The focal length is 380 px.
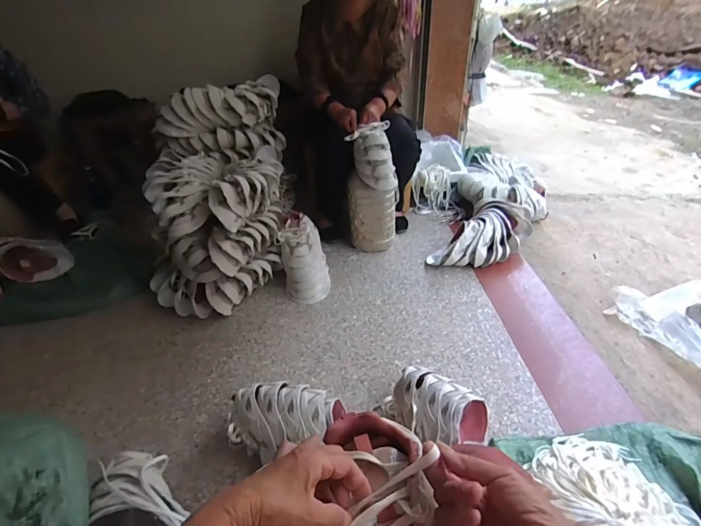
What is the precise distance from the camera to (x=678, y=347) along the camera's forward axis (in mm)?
1141

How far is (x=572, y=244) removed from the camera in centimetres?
165.0

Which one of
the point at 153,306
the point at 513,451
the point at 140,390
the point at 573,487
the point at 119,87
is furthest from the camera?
the point at 119,87

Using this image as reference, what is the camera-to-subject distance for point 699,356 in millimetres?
1090

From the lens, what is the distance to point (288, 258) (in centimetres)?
133.4

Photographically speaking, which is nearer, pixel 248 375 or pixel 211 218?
pixel 248 375

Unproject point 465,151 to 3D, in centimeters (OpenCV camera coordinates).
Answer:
(58.9, -57.3, 196.9)

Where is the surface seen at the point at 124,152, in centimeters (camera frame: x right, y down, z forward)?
(-121.9, -59.8, 207.4)

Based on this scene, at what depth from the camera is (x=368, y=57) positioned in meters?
1.538

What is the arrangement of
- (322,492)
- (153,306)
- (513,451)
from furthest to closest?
(153,306) > (513,451) > (322,492)

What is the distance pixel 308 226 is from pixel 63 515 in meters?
0.961

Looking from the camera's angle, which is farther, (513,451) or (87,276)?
(87,276)

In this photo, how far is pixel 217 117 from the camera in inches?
57.16

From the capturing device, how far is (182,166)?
1351mm

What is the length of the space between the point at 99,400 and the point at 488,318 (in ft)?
3.764

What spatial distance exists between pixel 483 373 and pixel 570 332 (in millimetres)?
334

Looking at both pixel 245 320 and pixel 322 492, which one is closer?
pixel 322 492

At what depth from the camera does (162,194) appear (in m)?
1.184

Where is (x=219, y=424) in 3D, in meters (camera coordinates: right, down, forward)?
(-0.329, 0.405, 0.965)

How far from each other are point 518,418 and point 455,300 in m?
0.442

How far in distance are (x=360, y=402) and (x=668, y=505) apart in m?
0.653

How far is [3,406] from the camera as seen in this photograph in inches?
39.81

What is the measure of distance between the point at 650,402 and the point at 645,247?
96.6cm
